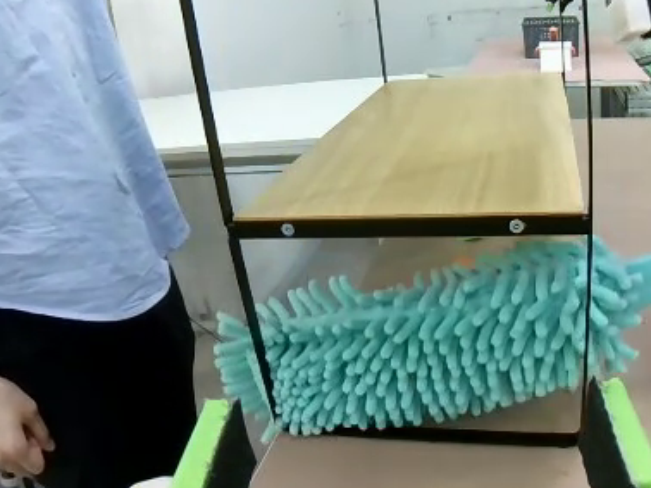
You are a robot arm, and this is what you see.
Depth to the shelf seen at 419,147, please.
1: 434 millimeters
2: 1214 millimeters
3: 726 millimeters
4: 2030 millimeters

1

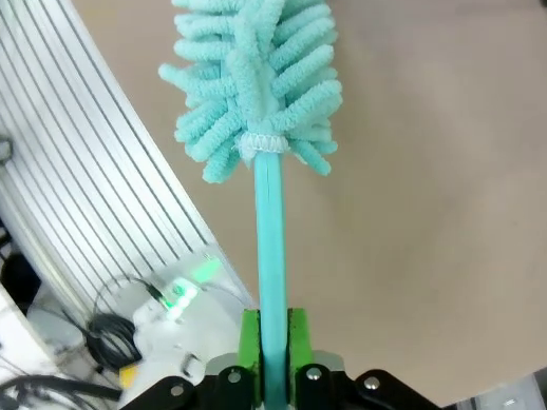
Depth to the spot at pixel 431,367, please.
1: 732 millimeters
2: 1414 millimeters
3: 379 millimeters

3

